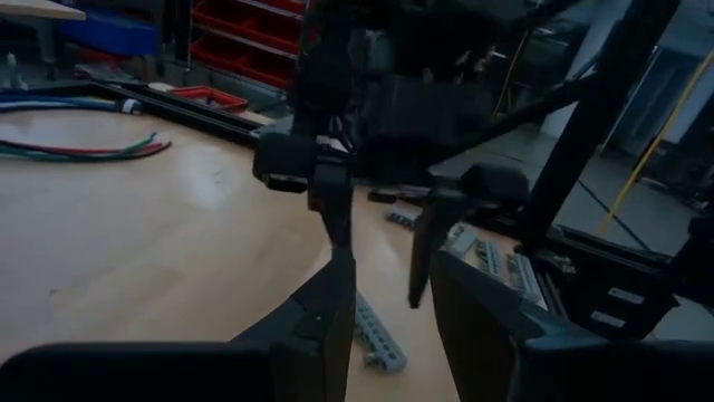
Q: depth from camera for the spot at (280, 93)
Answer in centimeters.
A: about 354.4 cm
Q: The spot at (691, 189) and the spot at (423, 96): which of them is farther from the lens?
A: the spot at (691, 189)
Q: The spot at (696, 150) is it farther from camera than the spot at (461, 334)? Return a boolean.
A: true
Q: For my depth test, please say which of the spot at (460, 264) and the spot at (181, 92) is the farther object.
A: the spot at (181, 92)
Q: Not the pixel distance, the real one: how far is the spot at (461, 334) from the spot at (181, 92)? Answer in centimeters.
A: about 75.2 cm
